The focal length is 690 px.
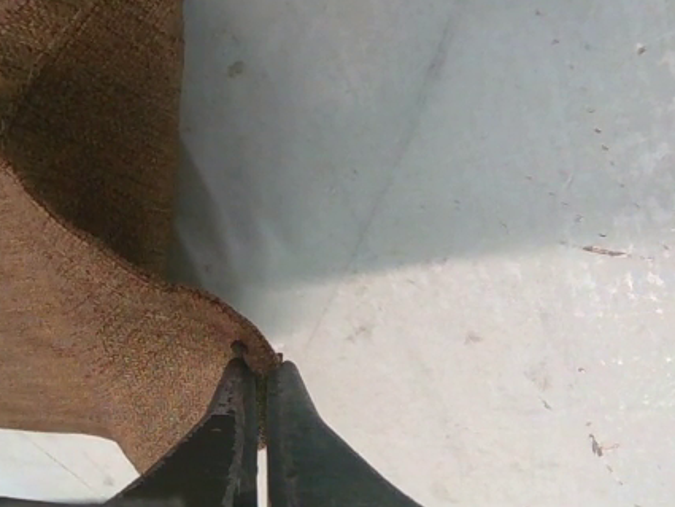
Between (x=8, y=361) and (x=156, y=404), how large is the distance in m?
0.090

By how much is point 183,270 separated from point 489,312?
75mm

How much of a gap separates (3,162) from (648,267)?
12.4cm

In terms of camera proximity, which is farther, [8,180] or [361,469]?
[8,180]

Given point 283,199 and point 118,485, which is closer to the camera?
point 283,199

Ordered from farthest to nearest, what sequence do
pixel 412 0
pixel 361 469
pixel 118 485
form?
pixel 118 485
pixel 412 0
pixel 361 469

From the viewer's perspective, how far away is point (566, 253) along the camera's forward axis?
13.4 centimetres

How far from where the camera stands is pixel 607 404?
6.11 inches

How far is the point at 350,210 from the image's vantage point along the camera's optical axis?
0.143 m

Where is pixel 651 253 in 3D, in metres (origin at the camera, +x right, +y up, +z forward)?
(0.056, 0.000, 0.128)

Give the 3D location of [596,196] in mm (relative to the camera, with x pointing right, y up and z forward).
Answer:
(45, 10, 125)

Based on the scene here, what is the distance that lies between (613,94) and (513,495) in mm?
117

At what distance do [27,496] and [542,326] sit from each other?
0.915 ft

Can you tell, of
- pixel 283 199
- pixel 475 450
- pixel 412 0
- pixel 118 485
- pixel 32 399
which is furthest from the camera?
pixel 118 485

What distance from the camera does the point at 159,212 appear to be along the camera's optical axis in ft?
0.488

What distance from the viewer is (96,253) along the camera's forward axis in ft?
0.469

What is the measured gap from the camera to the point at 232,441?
9.7 centimetres

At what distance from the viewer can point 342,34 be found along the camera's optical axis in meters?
0.120

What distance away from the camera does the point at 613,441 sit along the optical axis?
16.2 centimetres

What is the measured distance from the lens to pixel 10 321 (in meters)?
0.208

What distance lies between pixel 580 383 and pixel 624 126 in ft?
0.205

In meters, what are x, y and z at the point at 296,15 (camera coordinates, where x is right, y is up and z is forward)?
(-0.007, 0.041, 0.120)

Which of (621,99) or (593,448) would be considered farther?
(593,448)
